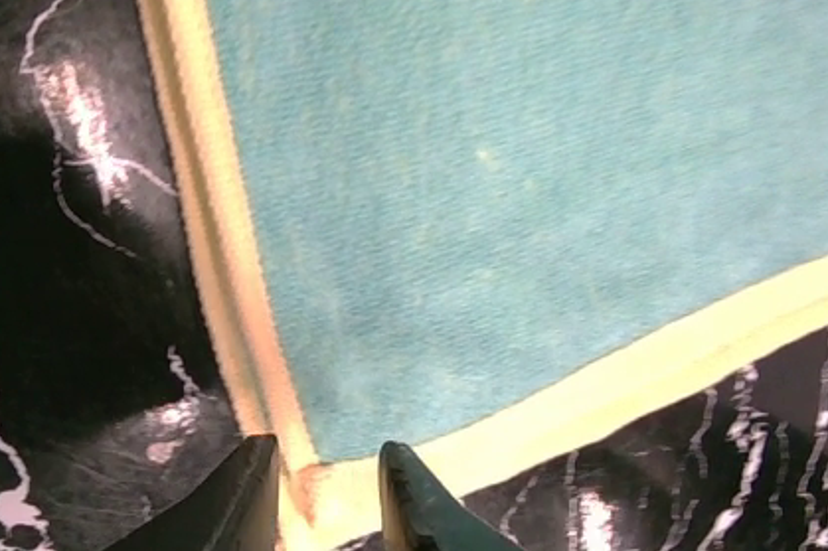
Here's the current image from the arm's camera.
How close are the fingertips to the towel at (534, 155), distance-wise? 83 millimeters
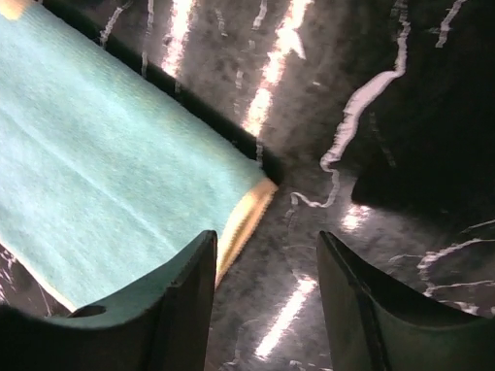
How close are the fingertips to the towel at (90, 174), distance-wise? 140 millimeters
